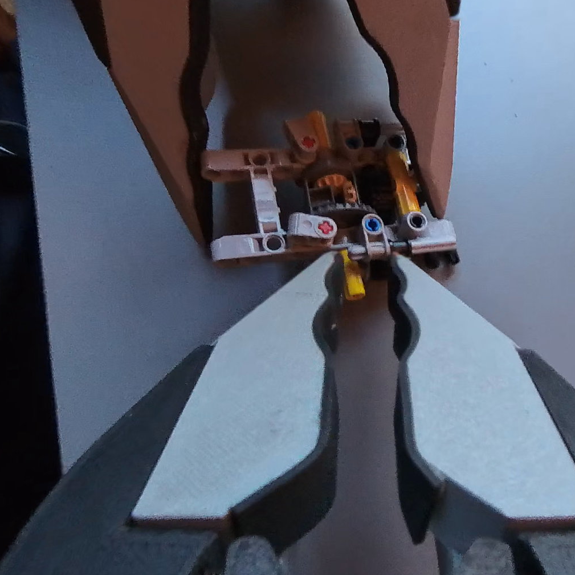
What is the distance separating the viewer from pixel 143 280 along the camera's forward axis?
0.193 m

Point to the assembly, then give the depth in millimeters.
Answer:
(330,194), 165 millimeters

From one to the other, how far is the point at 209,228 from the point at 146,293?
36 mm

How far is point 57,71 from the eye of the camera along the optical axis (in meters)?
0.234

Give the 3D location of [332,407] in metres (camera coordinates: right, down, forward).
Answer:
(0.009, 0.022, 0.081)

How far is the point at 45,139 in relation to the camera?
0.733 ft

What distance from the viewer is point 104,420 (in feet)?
0.587

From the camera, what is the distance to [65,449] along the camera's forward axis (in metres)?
0.178

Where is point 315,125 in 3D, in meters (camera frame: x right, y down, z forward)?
(0.012, -0.059, 0.171)

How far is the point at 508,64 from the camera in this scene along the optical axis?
185 millimetres

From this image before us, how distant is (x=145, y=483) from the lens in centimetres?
7.2

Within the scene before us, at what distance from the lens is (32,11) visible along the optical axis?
24.8 cm

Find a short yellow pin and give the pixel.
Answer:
[353, 283]

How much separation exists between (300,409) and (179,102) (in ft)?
0.362

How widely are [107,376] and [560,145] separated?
197mm
